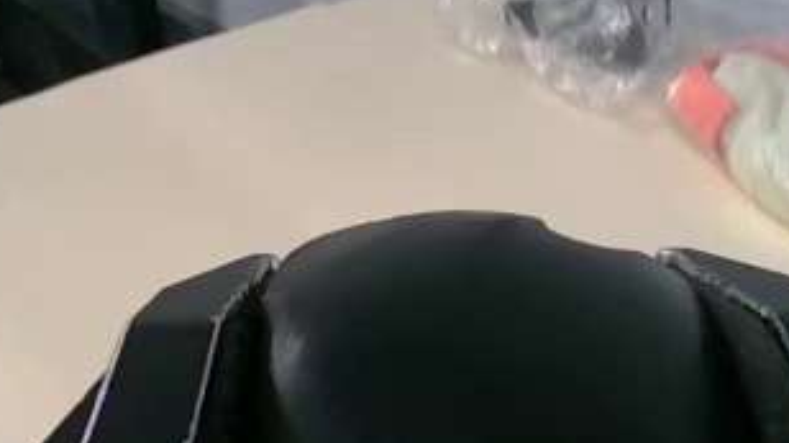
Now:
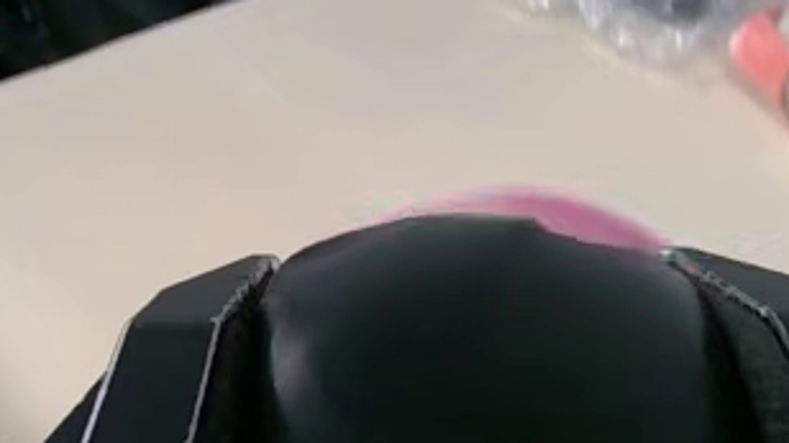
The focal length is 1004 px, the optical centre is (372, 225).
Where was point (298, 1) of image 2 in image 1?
[255, 42]
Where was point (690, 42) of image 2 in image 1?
[630, 89]
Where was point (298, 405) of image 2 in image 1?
on the gripper
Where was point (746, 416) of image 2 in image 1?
on the gripper
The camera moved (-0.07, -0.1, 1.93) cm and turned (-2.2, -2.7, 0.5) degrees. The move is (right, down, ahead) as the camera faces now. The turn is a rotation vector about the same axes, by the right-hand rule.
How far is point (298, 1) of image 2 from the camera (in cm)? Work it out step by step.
Match in image 1: (255, 42)
Lens distortion: small
With the camera's turn undone = (255, 42) rotated by (2.2, 2.7, -0.5) degrees = (300, 4)
Parallax in y = 4 - 1 = 3 px, too small to triangulate
Depth ≈ 85.2 cm
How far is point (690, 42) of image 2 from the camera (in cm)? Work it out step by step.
Match in image 1: (630, 89)
Lens distortion: small
With the camera's turn undone = (630, 89) rotated by (2.2, 2.7, -0.5) degrees = (681, 45)
Parallax in x = 681 - 690 = -9 px, too small to triangulate
Depth ≈ 68.4 cm
